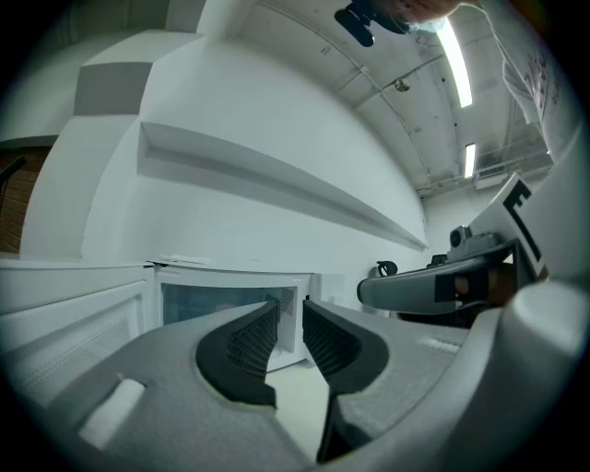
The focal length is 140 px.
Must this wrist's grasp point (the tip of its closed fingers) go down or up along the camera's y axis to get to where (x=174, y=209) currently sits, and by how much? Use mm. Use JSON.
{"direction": "up", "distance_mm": 149}

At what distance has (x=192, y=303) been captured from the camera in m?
0.385

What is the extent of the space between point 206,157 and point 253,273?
60.8 centimetres

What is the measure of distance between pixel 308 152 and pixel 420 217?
3.516 m

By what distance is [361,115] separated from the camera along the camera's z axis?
1.552 meters

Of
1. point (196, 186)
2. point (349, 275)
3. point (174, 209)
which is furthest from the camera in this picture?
point (349, 275)

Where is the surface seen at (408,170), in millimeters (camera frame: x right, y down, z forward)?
(2633, -1431, 2421)

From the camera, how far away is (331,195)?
884mm

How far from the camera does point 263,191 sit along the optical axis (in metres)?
0.690

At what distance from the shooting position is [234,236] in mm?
581

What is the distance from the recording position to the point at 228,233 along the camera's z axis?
0.568 metres

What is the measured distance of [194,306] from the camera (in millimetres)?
386

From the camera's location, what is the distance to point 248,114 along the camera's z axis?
1.718 feet

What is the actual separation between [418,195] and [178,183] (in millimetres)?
4945

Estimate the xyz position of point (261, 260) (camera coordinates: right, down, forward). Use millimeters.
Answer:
(-142, 126, 631)

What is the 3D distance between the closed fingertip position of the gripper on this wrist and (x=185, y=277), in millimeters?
207

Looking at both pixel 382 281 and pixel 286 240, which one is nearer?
pixel 382 281

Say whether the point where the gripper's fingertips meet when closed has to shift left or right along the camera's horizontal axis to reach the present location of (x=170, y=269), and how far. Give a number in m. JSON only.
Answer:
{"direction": "left", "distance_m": 0.210}

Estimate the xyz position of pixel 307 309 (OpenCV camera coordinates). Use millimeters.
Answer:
(12, 59, 100)

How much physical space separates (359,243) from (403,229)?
97.6 centimetres

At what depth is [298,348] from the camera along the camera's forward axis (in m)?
0.287

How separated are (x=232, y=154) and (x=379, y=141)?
2252 millimetres

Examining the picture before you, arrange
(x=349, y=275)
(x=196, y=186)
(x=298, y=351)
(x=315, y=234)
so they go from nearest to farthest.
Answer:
(x=298, y=351) < (x=196, y=186) < (x=315, y=234) < (x=349, y=275)

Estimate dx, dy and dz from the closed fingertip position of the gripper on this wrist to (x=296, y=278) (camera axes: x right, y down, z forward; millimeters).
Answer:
(3, 54, 207)

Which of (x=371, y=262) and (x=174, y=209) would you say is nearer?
(x=174, y=209)

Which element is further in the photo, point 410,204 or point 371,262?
point 410,204

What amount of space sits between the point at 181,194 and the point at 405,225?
88.53 inches
